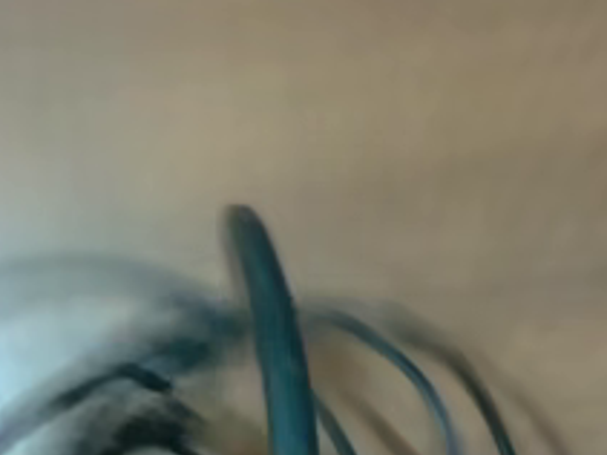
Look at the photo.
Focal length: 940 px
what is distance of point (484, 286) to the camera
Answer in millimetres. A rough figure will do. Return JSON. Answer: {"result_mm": 253}
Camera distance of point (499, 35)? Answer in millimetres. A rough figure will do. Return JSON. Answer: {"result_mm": 273}
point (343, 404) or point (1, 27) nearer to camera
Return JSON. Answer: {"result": "point (343, 404)"}
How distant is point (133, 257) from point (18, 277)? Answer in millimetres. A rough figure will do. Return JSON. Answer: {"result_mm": 37}
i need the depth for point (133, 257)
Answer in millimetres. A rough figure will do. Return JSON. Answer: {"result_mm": 275}
